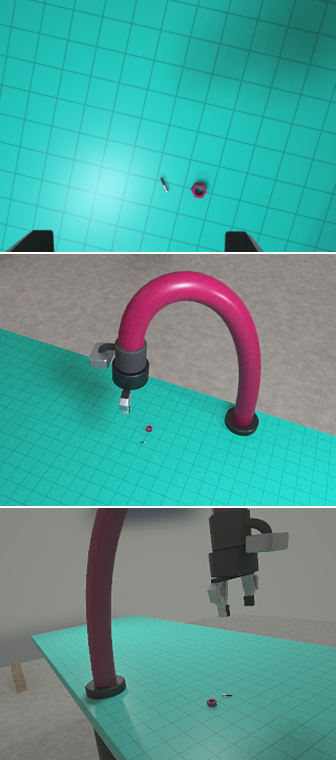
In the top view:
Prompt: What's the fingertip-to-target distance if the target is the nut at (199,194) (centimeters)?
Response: 17.4 centimeters

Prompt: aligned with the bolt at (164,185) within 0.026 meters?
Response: no

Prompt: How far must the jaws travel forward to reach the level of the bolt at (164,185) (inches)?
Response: 6.4 inches

